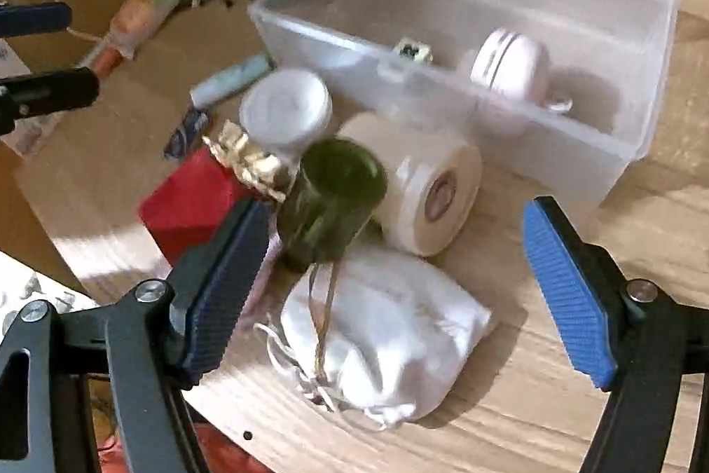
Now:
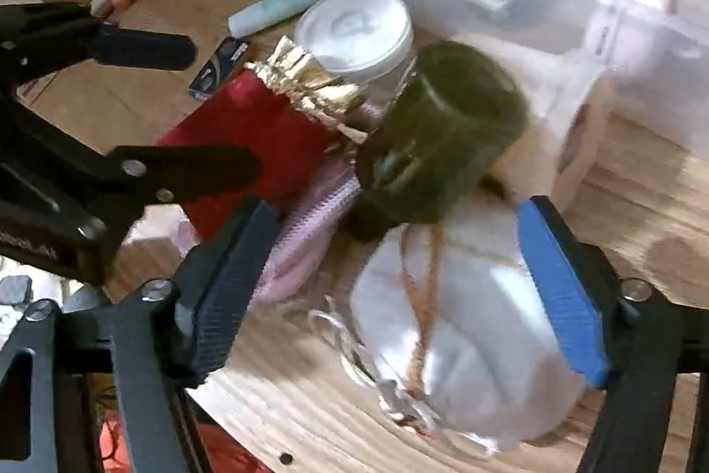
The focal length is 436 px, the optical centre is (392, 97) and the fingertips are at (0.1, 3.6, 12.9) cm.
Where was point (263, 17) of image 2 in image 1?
[219, 89]
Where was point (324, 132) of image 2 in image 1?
[259, 195]
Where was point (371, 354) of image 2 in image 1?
[294, 354]
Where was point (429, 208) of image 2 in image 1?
[325, 252]
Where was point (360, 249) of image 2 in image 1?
[292, 278]
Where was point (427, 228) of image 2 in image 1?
[331, 264]
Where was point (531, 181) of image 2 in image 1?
[397, 233]
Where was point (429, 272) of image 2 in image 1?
[327, 297]
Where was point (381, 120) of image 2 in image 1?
[288, 193]
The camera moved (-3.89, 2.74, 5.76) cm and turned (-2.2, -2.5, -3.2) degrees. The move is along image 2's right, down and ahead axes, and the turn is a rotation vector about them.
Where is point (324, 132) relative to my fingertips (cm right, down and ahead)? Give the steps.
In image 1: (259, 195)
Lens distortion: too large to triangulate
Estimated depth ≈ 17.7 cm
Right of the camera = (x - centre x) · depth / focal length = (324 - 392) · 17.7 / 436 = -2.8 cm
Down from the camera = (y - centre y) · depth / focal length = (132 - 97) · 17.7 / 436 = 1.4 cm
Offset = (right, down, depth) - fingertips = (-2.8, 1.4, 17.7) - (0.1, 3.6, 12.9) = (-2.9, -2.2, 4.8) cm
Between the fingers? no
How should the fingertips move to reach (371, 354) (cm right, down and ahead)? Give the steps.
In image 1: (294, 354)
Lens distortion: too large to triangulate
Estimated depth ≈ 12.7 cm
Right of the camera ≈ -0.7 cm
Down from the camera ≈ 8.6 cm
Offset = (right, down, depth) - fingertips = (-0.7, 8.6, 12.7) - (0.1, 3.6, 12.9) = (-0.8, 5.0, -0.2) cm
Between the fingers? no
